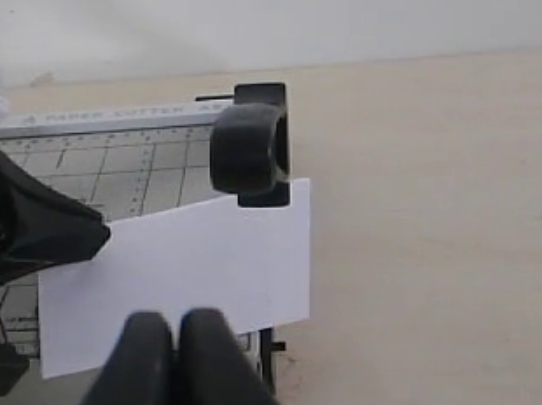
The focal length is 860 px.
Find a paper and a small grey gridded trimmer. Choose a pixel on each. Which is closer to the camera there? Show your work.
Paper: at (229, 257), depth: about 36.2 cm
Small grey gridded trimmer: at (130, 161), depth: about 51.4 cm
Depths: 36.2 < 51.4
Closer: paper
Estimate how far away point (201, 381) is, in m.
0.095
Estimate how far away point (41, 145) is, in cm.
54.7
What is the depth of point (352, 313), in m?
0.429
